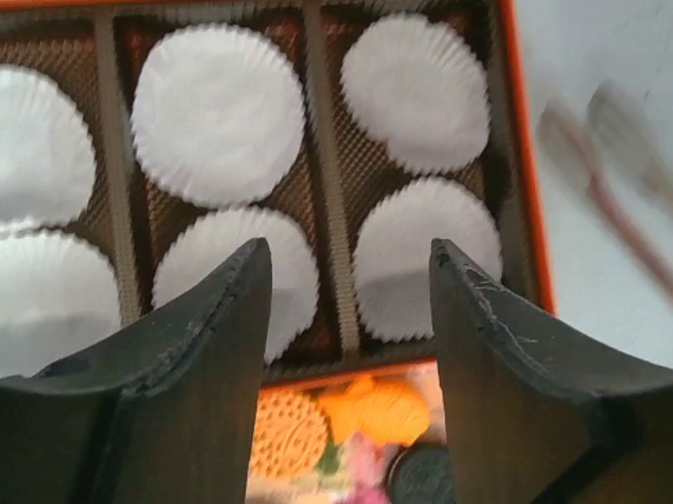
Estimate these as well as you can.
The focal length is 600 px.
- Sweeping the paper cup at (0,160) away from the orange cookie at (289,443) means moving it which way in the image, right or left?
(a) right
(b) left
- b
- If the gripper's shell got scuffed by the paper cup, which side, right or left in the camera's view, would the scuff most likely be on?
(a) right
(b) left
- b
